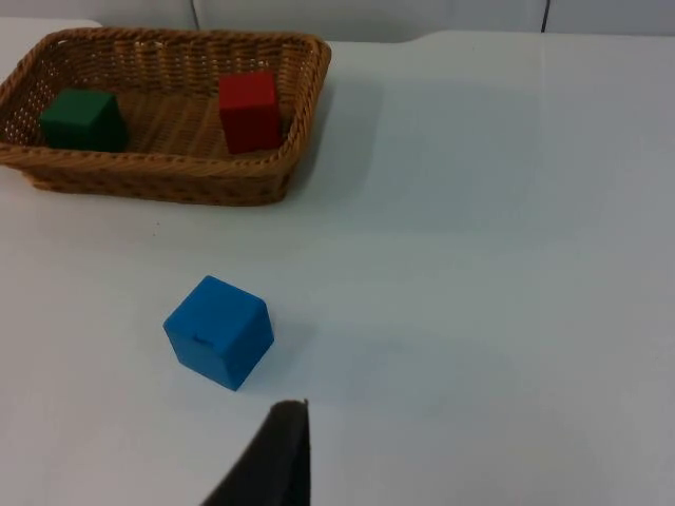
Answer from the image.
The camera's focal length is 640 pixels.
Query: the depth at the surface at x=180, y=374, in meters? Just the number.
Result: 0.453
Query: how far away is the surface at x=180, y=374 from the surface at x=448, y=385
(Unit: meters) Just the number.
Result: 0.186
Query: Is the surface at x=448, y=385 or is the surface at x=522, y=75 the farther one from the camera?
Result: surface at x=522, y=75
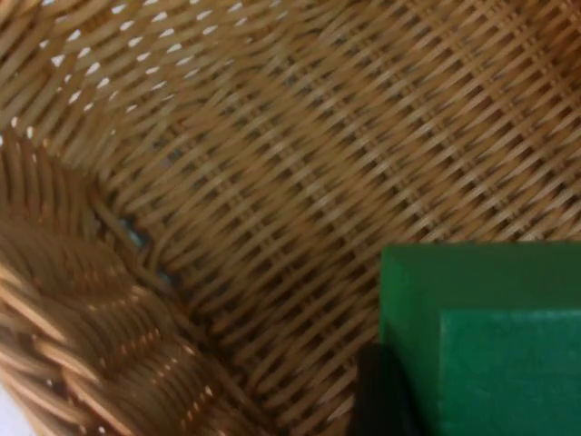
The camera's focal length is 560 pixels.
Query: the depth at the surface at x=448, y=34, in meters? Just the number.
Result: 0.198
Query: how far away is the surface at x=220, y=388 from the surface at x=556, y=164
(Unit: meters) Just the number.
Result: 0.132
Query: Is the surface at x=556, y=164 or is the surface at x=220, y=388 the farther one from the camera?
Result: surface at x=556, y=164
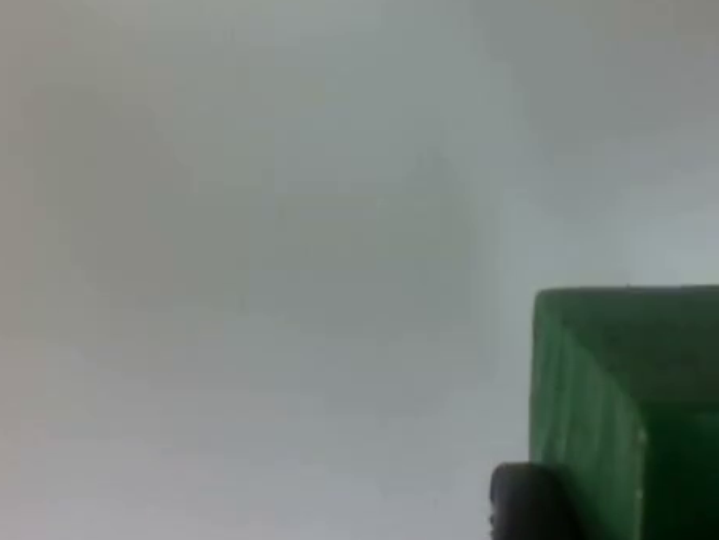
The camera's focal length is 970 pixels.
Query: the depth at the surface at x=167, y=451, in meters? Just the number.
Result: 0.239
Query: how far away is the surface at x=208, y=194 from the surface at x=23, y=116
(Unit: meters) Just the number.
Result: 0.046
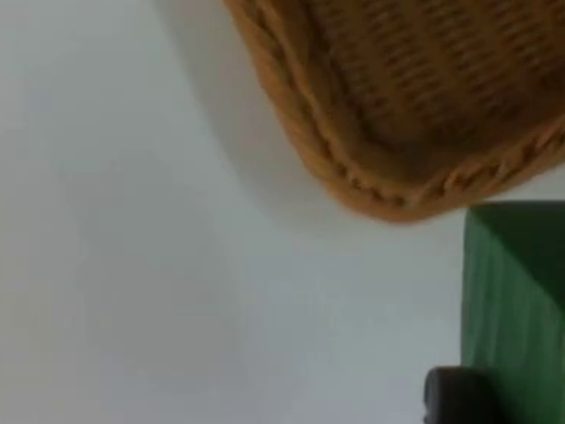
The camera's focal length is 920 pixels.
Query: the depth at the surface at x=71, y=3, in meters? Just the number.
Result: 0.384
Query: how far away is the surface at x=104, y=220 from the surface at x=369, y=228
(Unit: meters) Just the number.
Result: 0.104
